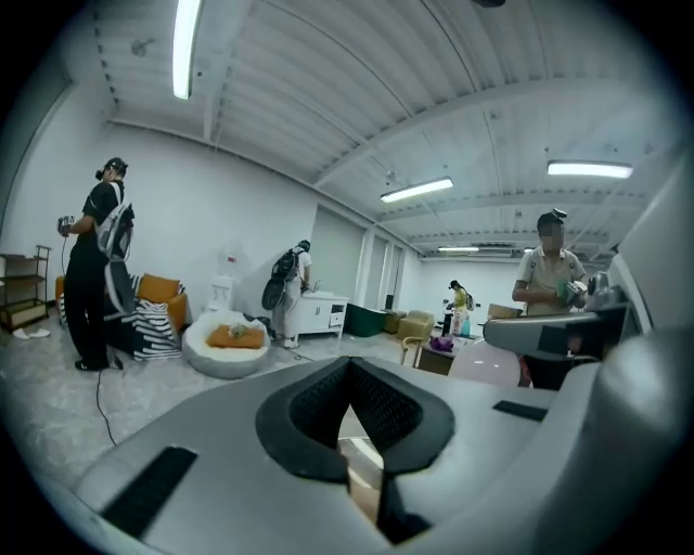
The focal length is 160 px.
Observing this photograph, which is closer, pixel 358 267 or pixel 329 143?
pixel 329 143

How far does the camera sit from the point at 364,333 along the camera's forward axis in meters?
3.26

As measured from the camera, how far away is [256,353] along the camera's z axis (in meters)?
1.39

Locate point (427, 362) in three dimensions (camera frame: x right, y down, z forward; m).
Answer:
(0.433, 0.474, 0.789)

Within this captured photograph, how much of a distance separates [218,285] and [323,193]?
234.8cm

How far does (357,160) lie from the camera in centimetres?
194.4

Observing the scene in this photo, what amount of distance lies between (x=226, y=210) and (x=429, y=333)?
470.1 centimetres

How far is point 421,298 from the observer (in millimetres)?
5309

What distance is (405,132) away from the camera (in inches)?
52.97

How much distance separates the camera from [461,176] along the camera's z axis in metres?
1.94

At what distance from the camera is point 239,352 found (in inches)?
50.97

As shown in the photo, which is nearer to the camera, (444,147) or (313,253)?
(444,147)

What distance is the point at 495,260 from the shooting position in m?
3.86

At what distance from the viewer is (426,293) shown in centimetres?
521.5

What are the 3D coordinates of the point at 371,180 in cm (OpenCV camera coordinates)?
(39.5, -169.0, 261.9)

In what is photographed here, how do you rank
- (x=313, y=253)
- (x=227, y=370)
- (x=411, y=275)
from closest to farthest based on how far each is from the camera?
1. (x=227, y=370)
2. (x=313, y=253)
3. (x=411, y=275)

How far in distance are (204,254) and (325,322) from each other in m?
2.14

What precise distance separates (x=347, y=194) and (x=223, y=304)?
2957 millimetres

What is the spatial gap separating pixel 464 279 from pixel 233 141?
6337mm

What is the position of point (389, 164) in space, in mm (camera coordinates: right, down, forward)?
(595, -1637, 2071)

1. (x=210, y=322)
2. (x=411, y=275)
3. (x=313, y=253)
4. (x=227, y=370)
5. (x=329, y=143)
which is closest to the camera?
(x=227, y=370)

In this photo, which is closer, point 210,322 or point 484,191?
point 210,322

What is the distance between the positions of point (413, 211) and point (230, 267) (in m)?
3.50
